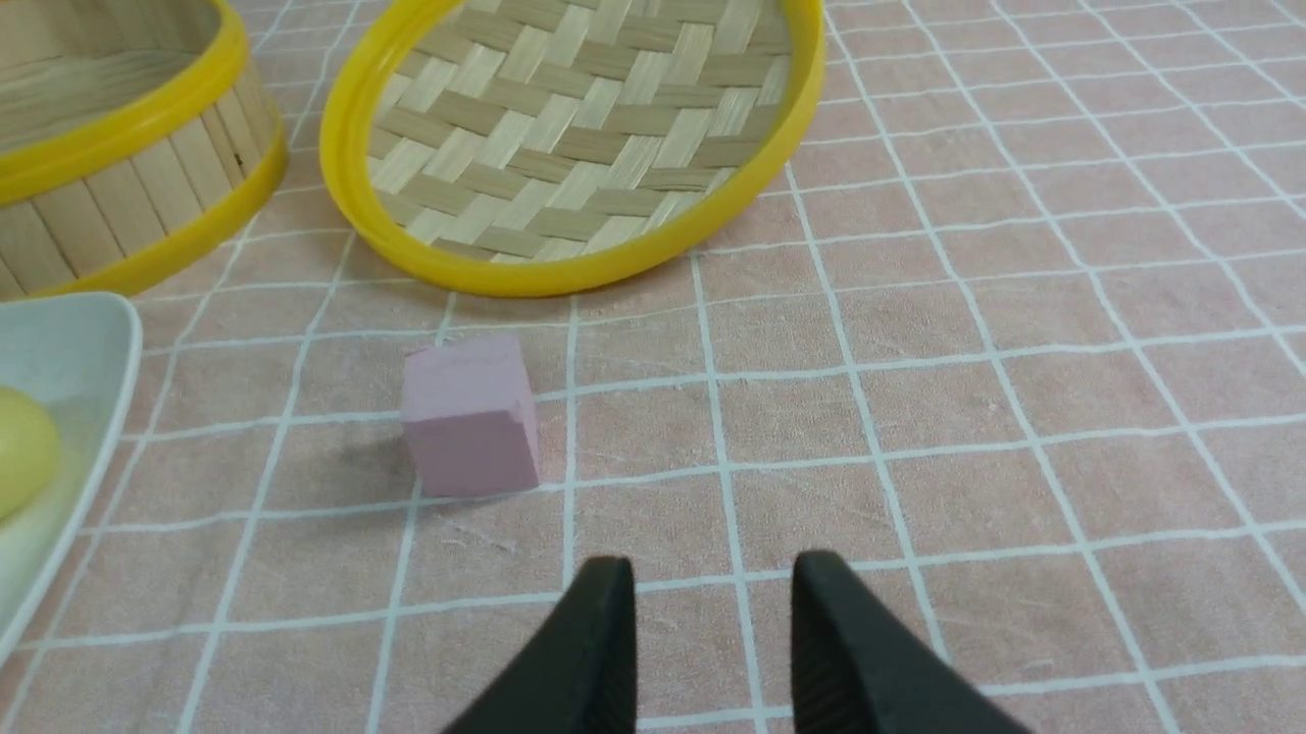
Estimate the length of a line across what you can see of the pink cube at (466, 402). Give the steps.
Physical size ≈ 4.8 cm
Endpoints: (456, 341), (482, 496)
Apparent size = √((482 - 456)² + (496 - 341)²) = 157 px
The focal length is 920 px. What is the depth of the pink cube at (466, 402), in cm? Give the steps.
Depth = focal length · physical size / apparent size = 920 · 4.8 / 157 = 28.1 cm
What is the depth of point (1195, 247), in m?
0.35
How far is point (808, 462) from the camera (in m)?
0.29
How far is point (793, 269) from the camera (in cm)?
36.1
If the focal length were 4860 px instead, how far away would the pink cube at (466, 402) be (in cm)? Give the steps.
Depth = focal length · physical size / apparent size = 4860 · 4.8 / 157 = 148.6 cm
